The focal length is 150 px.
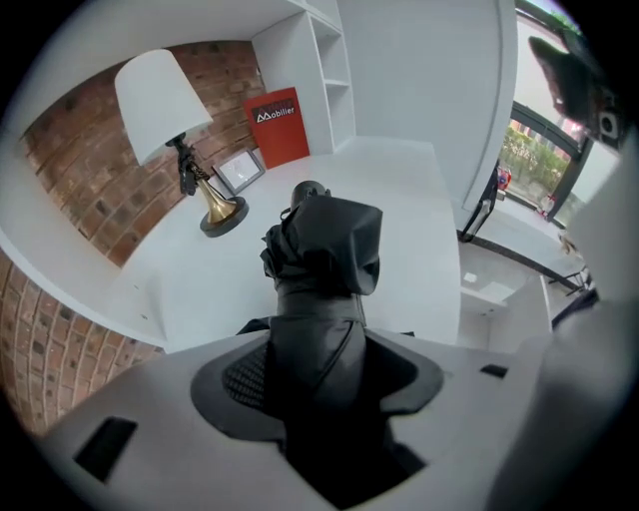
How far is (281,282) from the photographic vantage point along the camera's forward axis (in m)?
0.103

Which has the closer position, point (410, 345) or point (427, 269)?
point (410, 345)

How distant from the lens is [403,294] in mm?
171

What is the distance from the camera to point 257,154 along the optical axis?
467 millimetres

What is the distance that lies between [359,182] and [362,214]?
0.314m

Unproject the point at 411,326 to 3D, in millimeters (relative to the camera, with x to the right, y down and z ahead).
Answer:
(104, 82, 146)

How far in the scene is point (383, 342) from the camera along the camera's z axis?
0.083m

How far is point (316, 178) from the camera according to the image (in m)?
0.392

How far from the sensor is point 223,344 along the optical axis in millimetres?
73

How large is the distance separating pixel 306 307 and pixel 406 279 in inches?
5.96

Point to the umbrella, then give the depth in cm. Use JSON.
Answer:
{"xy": [324, 251], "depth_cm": 8.5}

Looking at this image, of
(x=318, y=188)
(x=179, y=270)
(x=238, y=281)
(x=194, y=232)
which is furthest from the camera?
(x=194, y=232)

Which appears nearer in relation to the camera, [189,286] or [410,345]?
[410,345]

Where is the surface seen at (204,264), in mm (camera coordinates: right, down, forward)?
(-232, 20, 259)

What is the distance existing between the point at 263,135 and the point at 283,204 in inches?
12.32

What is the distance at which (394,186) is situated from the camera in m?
0.315

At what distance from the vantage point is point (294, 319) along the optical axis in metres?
0.089

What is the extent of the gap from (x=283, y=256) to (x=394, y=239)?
19.1 centimetres
